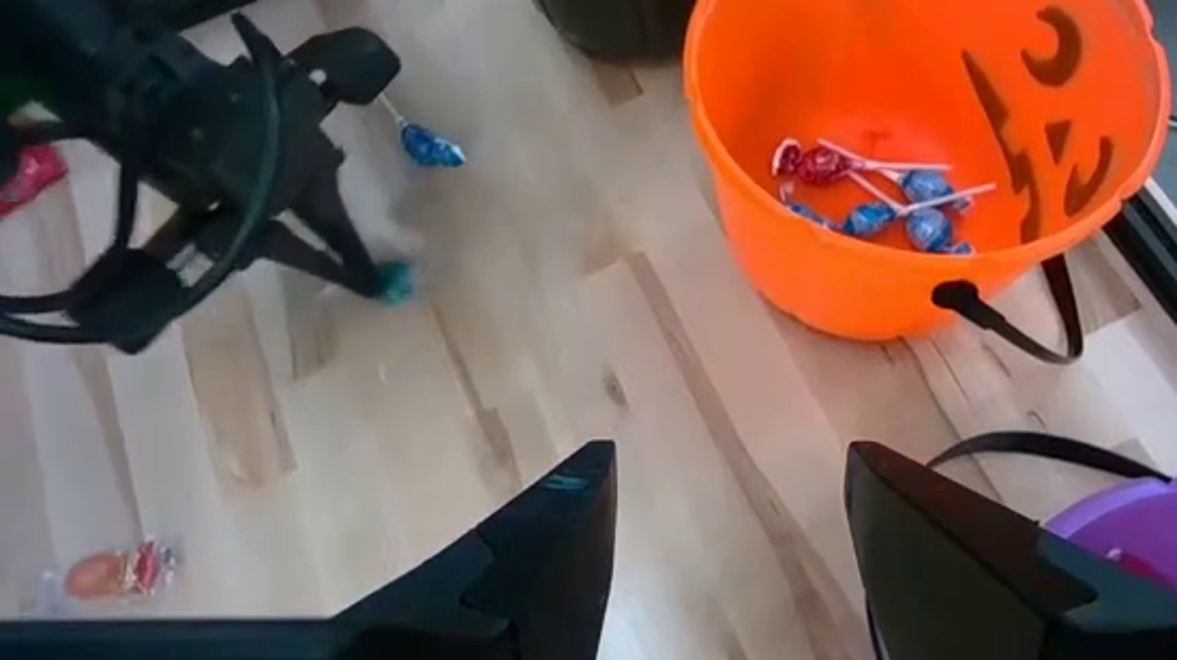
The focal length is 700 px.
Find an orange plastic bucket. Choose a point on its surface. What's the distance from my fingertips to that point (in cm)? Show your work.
Where the fingertips would meet: pixel (750, 478), depth: about 10.9 cm
Orange plastic bucket: pixel (993, 76), depth: about 34.0 cm
Forward = object depth - fingertip depth = 34.0 - 10.9 = 23.1 cm
Right of the fingertips: about 14.2 cm
Down from the fingertips: about -15.7 cm
Straight-line distance = sqrt(forward^2 + right^2 + down^2) = sqrt(23.1^2 + 14.2^2 + (-15.7)^2) = 31.3 cm
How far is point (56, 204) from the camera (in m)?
0.434
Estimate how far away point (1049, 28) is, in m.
0.300
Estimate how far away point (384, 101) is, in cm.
44.0
